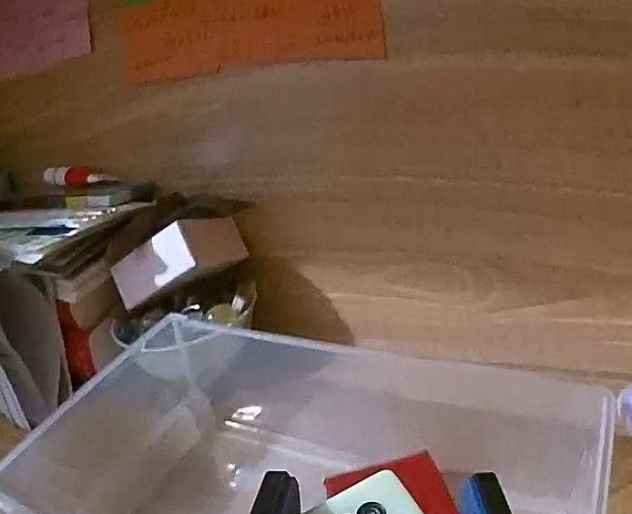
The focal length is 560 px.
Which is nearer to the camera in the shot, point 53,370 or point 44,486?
point 44,486

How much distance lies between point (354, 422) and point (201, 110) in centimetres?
24.6

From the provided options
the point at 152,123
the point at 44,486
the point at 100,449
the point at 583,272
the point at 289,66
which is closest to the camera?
the point at 44,486

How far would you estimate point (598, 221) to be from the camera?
31.5cm

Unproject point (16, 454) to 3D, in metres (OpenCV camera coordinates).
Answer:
(-0.149, 0.088, 0.234)

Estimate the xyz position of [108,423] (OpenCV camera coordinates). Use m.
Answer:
(-0.117, 0.088, 0.289)

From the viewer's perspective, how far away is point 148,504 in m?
0.296

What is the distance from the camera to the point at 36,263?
33.2cm

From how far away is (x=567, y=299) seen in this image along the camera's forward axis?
34.2 cm

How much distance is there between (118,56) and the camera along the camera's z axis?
409mm

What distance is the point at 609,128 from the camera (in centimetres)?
29.1

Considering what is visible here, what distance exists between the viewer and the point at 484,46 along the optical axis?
305mm

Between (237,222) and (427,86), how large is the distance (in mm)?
176

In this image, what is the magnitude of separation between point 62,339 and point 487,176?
31.9cm

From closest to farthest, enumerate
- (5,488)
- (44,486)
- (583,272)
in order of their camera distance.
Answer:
(5,488), (44,486), (583,272)

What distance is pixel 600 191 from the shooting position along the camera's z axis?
30.8 centimetres

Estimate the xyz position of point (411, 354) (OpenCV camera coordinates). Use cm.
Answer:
(7.0, 7.1, 40.4)

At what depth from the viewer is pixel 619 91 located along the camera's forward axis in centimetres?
28.0

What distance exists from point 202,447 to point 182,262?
4.71 inches

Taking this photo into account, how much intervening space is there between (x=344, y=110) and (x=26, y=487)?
0.287m

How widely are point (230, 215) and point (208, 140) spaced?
2.33 inches

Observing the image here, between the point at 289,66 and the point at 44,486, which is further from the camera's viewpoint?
the point at 289,66

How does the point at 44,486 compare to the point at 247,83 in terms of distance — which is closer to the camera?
the point at 44,486
